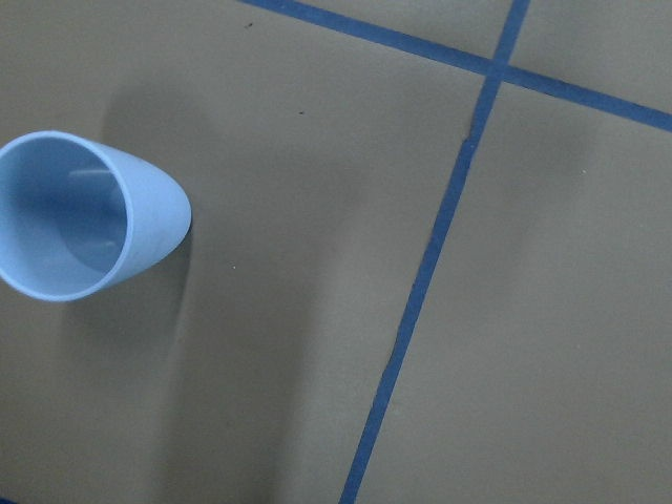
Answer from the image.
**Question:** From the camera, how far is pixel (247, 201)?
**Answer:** 32.3 cm

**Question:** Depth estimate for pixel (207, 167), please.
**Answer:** 32.3 cm

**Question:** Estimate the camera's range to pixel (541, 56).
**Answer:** 30.0 cm

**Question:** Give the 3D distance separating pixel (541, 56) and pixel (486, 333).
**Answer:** 17.8 cm

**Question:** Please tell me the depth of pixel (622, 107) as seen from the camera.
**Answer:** 29.9 cm

